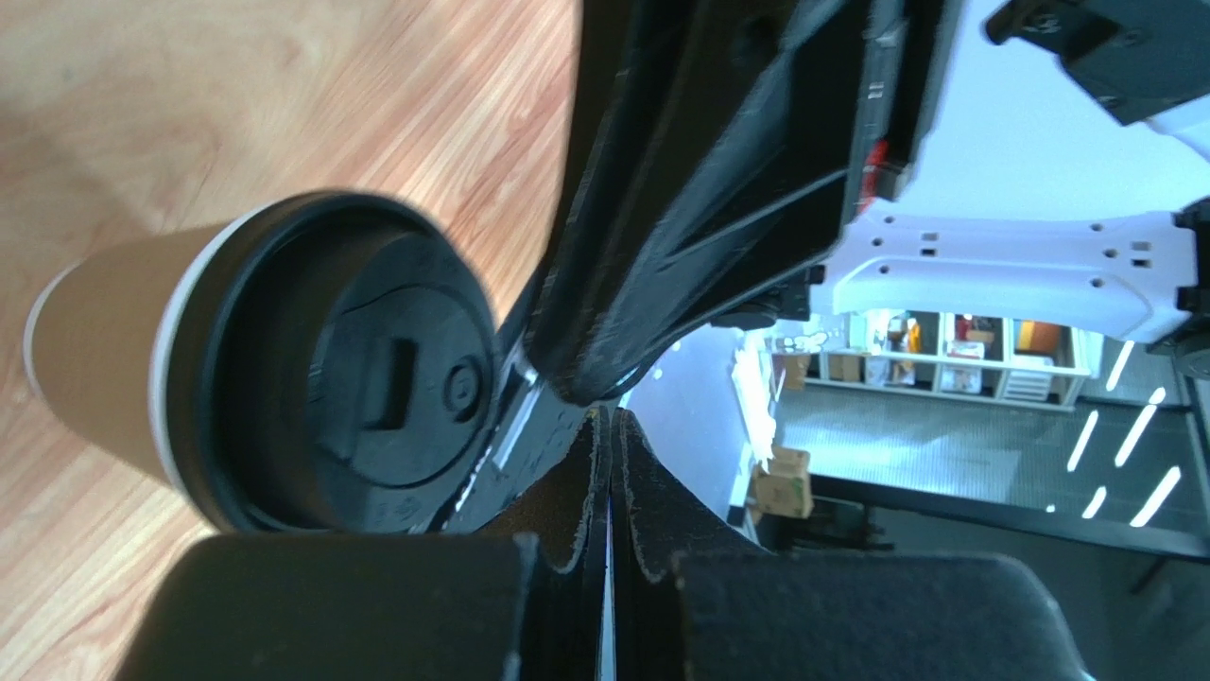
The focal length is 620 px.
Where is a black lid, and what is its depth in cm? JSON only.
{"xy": [337, 375], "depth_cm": 13.0}
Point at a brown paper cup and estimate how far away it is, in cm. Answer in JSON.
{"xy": [102, 320], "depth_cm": 14.2}
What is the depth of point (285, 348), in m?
0.124
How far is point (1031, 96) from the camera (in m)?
0.550
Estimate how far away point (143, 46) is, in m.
0.183
